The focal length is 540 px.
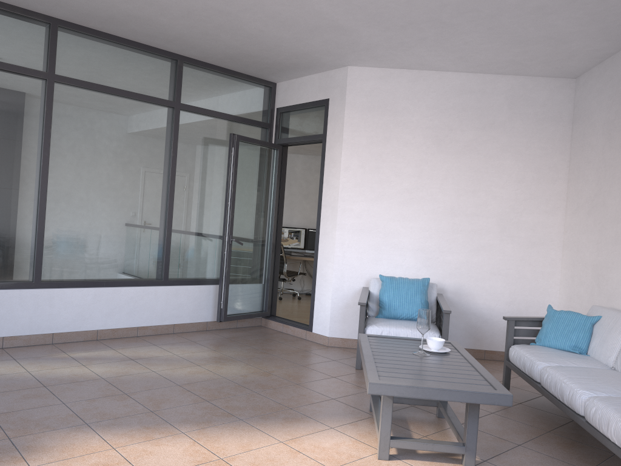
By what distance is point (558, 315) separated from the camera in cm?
426

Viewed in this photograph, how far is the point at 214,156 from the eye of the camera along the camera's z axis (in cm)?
593

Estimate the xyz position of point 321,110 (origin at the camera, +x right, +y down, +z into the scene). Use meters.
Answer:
(0.12, -1.34, 5.85)

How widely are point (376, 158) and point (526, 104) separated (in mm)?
1601

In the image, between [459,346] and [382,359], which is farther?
[459,346]

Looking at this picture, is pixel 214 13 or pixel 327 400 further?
pixel 214 13

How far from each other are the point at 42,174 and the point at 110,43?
4.60ft

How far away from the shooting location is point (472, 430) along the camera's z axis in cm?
287

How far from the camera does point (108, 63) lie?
510 cm

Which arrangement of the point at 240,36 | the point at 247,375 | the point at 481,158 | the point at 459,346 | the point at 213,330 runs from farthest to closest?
the point at 213,330 → the point at 481,158 → the point at 240,36 → the point at 247,375 → the point at 459,346

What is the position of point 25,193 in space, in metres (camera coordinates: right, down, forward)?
(-2.48, -0.35, 4.69)

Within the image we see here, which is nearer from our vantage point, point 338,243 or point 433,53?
point 433,53

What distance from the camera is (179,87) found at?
558 cm

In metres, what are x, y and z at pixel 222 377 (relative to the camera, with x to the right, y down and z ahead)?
(-0.68, 1.13, 4.20)

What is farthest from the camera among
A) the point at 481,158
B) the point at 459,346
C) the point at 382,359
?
the point at 481,158

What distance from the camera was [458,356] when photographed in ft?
11.3

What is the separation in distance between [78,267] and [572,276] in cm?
468

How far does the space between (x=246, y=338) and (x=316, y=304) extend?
82cm

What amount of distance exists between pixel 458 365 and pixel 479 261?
249 cm

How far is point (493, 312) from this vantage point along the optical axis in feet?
18.0

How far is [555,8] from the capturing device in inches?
151

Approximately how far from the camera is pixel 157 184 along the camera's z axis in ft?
18.0

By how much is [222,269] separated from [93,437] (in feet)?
9.59
